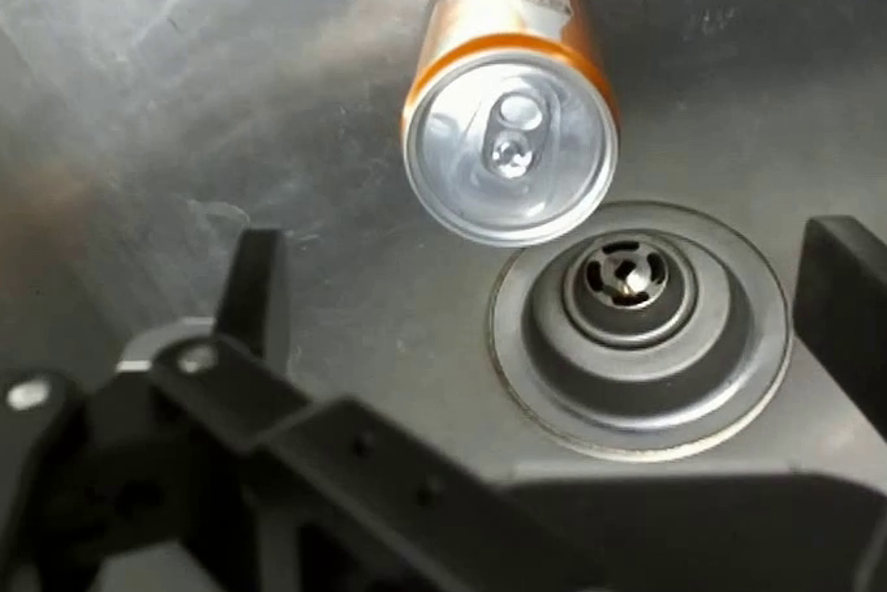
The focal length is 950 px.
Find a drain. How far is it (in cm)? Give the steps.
Position in the image: (627, 421)
Edges: (519, 401), (770, 269)
Apparent size = sqrt((770 - 519)**2 + (401 - 269)**2) = 284 px
Real size ~ 10.4 cm
Depth = focal length * real size / apparent size = 950 * 10.4 / 284 = 34.8 cm
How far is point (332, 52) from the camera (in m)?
0.335
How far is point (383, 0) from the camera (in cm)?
32.7
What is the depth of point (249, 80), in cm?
34.1
